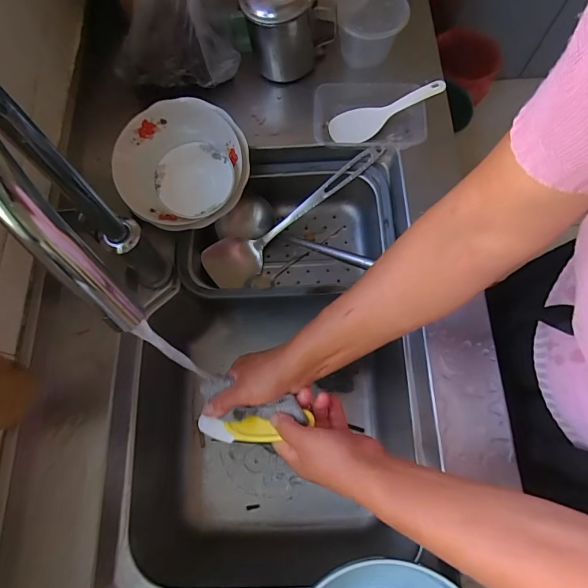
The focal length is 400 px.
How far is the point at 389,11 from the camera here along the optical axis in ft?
2.07

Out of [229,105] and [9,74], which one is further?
[9,74]

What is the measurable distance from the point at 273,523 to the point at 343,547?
123mm

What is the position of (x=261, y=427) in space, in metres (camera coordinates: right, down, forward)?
(-0.035, 0.144, 0.426)

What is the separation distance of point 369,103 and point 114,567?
29.10 inches

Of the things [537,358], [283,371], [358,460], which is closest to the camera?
[358,460]

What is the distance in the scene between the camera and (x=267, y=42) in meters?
0.67

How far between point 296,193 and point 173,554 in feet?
1.93

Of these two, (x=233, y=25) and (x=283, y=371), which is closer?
(x=283, y=371)

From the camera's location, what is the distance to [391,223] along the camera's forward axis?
620 millimetres

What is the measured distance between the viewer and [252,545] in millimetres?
598

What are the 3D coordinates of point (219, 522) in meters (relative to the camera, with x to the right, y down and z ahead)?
(-0.122, 0.372, 0.644)

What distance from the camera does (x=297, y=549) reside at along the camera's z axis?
1.942 ft

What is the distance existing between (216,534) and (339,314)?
0.45 metres

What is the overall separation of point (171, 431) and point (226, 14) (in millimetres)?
718

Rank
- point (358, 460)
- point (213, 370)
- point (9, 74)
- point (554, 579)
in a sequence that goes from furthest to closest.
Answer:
1. point (9, 74)
2. point (213, 370)
3. point (358, 460)
4. point (554, 579)

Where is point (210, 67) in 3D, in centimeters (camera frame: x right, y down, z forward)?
(-12.8, -34.7, 60.7)

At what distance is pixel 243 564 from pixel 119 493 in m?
0.20

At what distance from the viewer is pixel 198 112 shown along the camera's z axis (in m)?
0.60

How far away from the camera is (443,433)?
19.17 inches

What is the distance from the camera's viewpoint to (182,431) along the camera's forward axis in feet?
2.33

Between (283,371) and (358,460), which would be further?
(283,371)

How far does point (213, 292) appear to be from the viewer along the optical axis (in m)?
0.58
